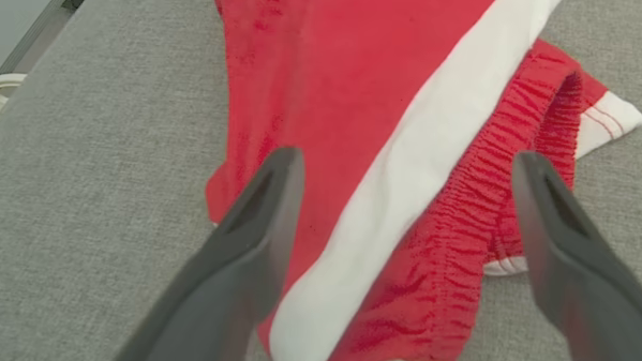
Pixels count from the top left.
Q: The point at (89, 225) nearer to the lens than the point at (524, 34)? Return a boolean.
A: False
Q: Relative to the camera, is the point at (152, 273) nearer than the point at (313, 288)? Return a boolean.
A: False
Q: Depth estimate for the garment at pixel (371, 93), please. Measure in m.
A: 0.159 m
